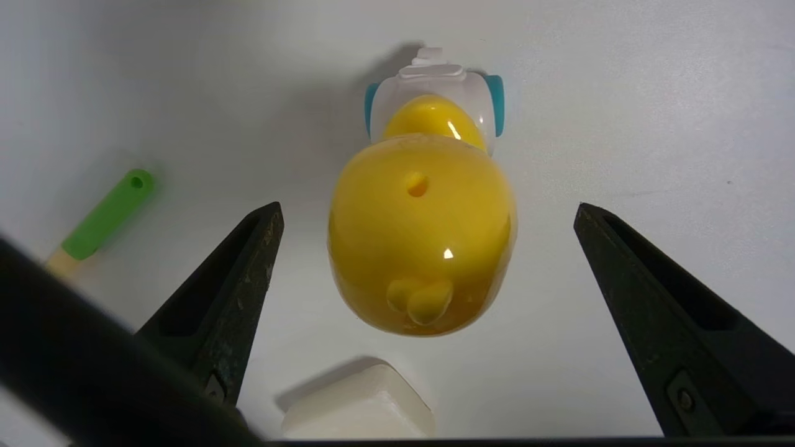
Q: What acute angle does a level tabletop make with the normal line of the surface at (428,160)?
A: 27 degrees
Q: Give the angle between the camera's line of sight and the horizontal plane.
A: 65 degrees
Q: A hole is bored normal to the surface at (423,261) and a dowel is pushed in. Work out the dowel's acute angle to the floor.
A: 70 degrees
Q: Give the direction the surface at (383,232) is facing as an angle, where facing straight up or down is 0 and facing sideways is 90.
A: 35 degrees
